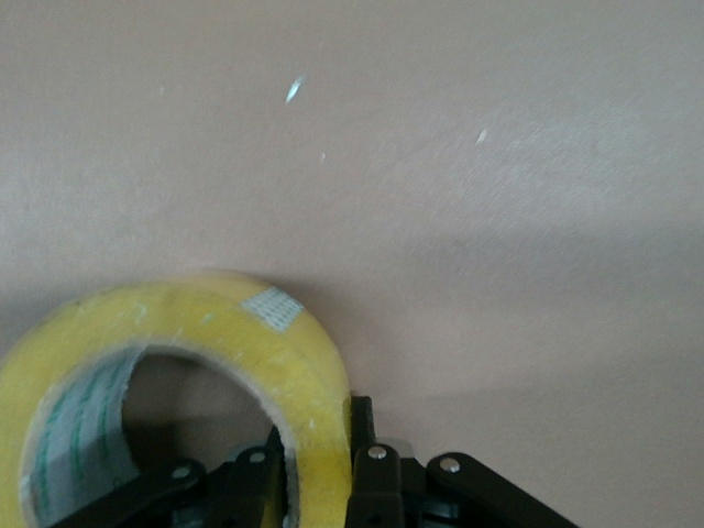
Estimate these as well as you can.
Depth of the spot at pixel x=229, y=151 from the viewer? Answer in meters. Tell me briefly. I'd say 0.151 metres.
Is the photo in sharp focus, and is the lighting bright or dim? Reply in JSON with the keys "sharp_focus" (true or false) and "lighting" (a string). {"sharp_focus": false, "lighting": "dim"}
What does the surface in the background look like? Plain, smooth, greyish-beige, slightly shiny
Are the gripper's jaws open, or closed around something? Closed around something
